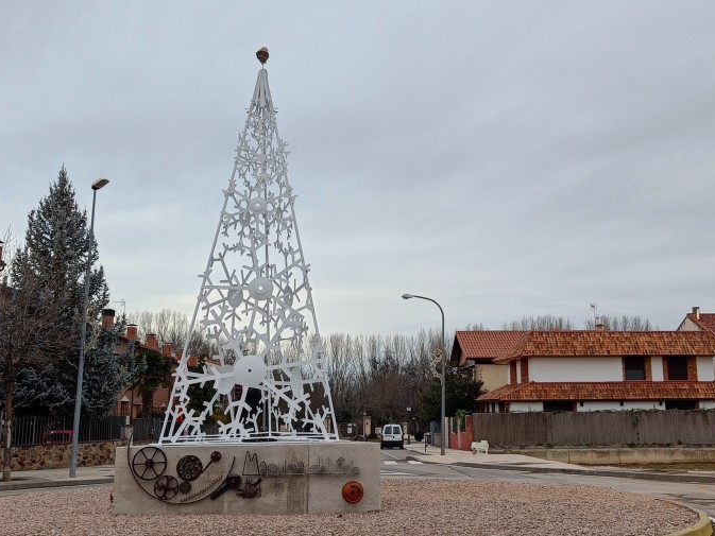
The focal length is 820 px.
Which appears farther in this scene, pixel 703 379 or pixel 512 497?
pixel 703 379

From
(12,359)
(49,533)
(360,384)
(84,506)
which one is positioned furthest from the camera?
(360,384)

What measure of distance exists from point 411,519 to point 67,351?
20.3m

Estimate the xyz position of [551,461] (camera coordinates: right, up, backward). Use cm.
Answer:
(751, -747, -3119)

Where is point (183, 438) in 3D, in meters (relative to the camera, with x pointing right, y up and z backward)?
(-2.47, -2.44, -11.95)

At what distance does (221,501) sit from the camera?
10792 millimetres

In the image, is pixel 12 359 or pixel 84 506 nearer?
pixel 84 506

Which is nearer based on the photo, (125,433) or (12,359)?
(12,359)

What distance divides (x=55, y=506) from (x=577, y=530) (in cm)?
735

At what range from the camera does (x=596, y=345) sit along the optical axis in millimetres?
39285

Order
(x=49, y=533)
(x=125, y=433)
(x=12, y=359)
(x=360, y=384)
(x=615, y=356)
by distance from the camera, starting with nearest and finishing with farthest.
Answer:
(x=49, y=533)
(x=12, y=359)
(x=125, y=433)
(x=615, y=356)
(x=360, y=384)

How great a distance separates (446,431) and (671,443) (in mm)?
13132

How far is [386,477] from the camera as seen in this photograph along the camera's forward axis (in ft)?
67.5

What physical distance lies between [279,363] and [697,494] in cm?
921

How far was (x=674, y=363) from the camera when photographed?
39.4m

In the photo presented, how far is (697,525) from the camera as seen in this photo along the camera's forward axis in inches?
367

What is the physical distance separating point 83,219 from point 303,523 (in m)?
22.0

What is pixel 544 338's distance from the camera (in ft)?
132

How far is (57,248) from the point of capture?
2839 centimetres

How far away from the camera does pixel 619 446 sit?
111 feet

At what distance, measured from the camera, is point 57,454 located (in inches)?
1041

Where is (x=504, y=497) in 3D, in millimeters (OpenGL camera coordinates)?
(2252, -3521, -12453)

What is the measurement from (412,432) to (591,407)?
113 feet
